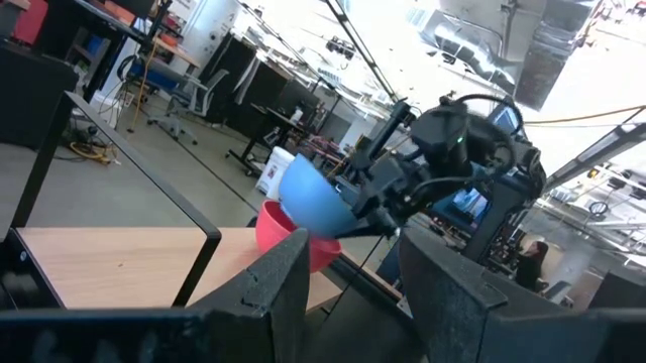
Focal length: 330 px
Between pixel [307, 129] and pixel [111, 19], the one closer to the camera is pixel [111, 19].
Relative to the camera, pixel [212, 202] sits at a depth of 9.3 feet.
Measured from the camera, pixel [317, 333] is 1.6 feet away.
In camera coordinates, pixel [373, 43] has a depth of 14.1 feet.
